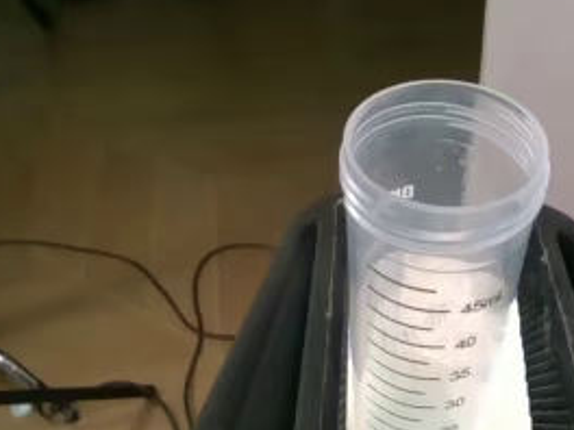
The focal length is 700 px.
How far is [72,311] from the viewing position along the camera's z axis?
1.500 m

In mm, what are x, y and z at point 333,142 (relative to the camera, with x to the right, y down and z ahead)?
(130, -194, 1895)

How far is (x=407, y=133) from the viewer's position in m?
0.121

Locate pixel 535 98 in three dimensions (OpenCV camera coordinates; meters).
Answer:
(0.336, -0.157, 0.923)

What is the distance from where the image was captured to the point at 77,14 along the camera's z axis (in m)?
2.715

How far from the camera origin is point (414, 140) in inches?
4.79

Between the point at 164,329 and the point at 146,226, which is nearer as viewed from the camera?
the point at 164,329

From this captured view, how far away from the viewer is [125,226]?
1.707m

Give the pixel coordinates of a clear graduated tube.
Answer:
[435,331]

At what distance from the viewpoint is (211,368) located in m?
1.334

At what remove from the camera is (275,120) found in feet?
6.611

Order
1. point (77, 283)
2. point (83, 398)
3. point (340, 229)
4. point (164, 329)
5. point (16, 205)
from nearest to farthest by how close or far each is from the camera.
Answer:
point (340, 229)
point (83, 398)
point (164, 329)
point (77, 283)
point (16, 205)

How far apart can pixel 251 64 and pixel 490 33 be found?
1.469 m

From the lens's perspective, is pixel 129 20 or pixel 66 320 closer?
pixel 66 320

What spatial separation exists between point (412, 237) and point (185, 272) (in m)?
1.472

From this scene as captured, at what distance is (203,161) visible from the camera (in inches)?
74.52

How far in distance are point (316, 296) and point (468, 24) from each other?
2.426 metres

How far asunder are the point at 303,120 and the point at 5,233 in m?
0.820
